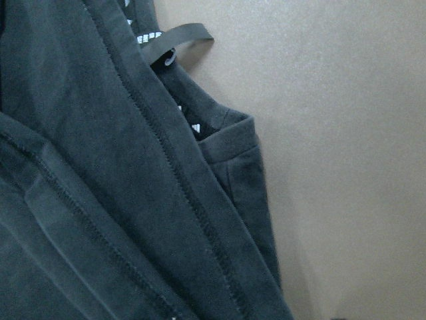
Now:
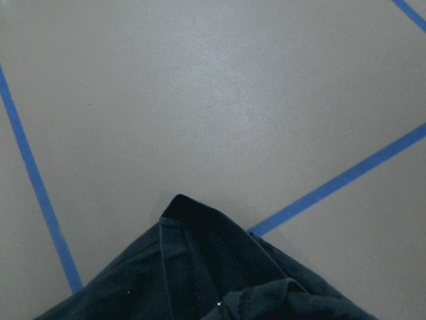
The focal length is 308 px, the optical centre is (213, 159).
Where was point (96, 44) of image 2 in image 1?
out of view
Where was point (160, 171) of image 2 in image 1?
out of view
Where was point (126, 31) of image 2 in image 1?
out of view
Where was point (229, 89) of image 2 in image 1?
out of view
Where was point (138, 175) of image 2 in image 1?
out of view
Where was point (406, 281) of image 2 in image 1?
out of view
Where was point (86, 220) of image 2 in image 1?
out of view
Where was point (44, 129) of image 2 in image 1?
out of view
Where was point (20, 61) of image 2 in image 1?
out of view
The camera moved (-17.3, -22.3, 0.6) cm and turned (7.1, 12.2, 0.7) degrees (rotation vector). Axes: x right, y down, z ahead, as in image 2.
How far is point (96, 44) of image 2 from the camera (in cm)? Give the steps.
Match in image 1: out of view, so can't triangulate
Depth ≈ 32.6 cm
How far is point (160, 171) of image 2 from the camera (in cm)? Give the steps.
Match in image 1: out of view, so can't triangulate
Depth ≈ 27.0 cm
